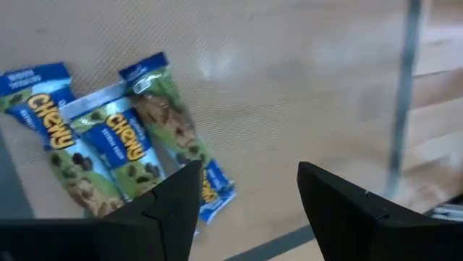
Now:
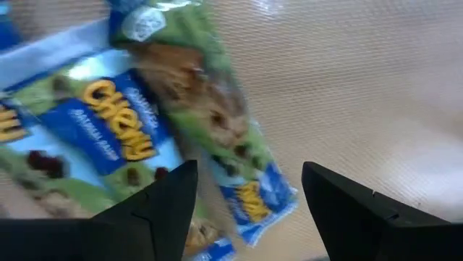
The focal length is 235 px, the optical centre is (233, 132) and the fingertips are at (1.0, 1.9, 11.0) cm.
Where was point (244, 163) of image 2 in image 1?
[195, 158]
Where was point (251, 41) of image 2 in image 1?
[195, 92]
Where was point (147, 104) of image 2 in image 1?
[139, 126]
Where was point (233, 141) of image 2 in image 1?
[187, 144]
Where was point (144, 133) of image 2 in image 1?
[137, 142]
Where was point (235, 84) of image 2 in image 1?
[187, 114]
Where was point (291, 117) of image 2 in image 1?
[221, 134]
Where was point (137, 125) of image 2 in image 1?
[134, 138]
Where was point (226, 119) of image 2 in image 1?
[183, 132]
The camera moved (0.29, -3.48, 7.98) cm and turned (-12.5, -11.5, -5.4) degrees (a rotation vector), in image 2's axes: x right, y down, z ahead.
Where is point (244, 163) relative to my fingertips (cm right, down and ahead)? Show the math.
In image 1: (195, 158)
Lens distortion: small
Without the rotation = (195, 158) rotated by (12.5, 11.5, 5.4) degrees = (243, 105)
Parallax in y = 105 - 163 = -58 px
Pixels from centre = 105 - 132 = -27 px
Depth = (focal length * move down - pixels from centre * move ahead) / parallax = (235 * (-3.48) - (-27) * 7.98) / (-58) = (-817.8 - (-215.46)) / (-58) = -602.34 / (-58) = 10.4 cm
Right of the camera = (x - centre x) * depth / focal length = (244 - 233) * 10.4 / 235 = 0.5 cm
Down from the camera = (y - centre y) * depth / focal length = (163 - 132) * 10.4 / 235 = 1.4 cm
From the fingertips = (right, down, depth) - fingertips = (0.5, 1.4, 10.4) - (1.0, 1.9, 11.0) = (-0.5, -0.5, -0.6) cm
Between the fingers? yes
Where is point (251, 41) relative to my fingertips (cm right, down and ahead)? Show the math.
In image 1: (195, 92)
Lens distortion: small
Without the rotation = (195, 92) rotated by (12.5, 11.5, 5.4) degrees = (248, 36)
Parallax in y = 36 - 41 = -5 px, too small to triangulate
Depth by eye ≈ 10.5 cm
Right of the camera = (x - centre x) * depth / focal length = (251 - 233) * 10.5 / 235 = 0.8 cm
Down from the camera = (y - centre y) * depth / focal length = (41 - 132) * 10.5 / 235 = -4.1 cm
From the fingertips = (right, down, depth) - fingertips = (0.8, -4.1, 10.5) - (1.0, 1.9, 11.0) = (-0.2, -6.0, -0.5) cm
Between the fingers? no
